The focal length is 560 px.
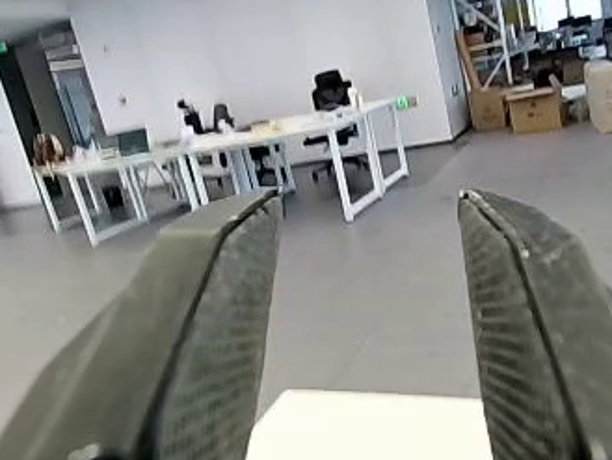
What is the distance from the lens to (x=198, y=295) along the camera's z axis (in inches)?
2.70

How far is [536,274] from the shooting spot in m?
0.07

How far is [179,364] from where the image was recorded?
6.4cm

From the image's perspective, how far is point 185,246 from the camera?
0.07 m

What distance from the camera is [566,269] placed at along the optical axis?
6.6 centimetres

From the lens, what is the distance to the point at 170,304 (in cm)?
6.8

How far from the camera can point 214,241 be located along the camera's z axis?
0.07m
